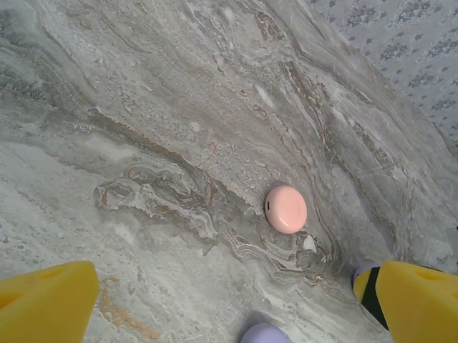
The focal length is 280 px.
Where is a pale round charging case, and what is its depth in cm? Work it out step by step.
Pixel: (285, 204)
Edges: (285, 185), (285, 233)
Span in pixels = 233 - 185 = 48 px
Real span ~ 4.8 cm
Depth = focal length * real span / span in pixels = 280 * 4.8 / 48 = 28.0 cm
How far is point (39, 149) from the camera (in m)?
0.19
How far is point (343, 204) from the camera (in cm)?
37.2
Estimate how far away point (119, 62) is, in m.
0.24
